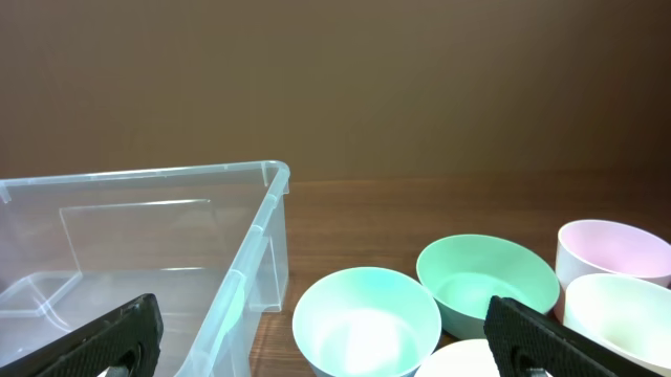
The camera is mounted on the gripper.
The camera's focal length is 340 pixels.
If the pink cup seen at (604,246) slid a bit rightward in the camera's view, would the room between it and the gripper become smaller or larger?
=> larger
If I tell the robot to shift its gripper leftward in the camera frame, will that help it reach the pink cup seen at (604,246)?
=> no
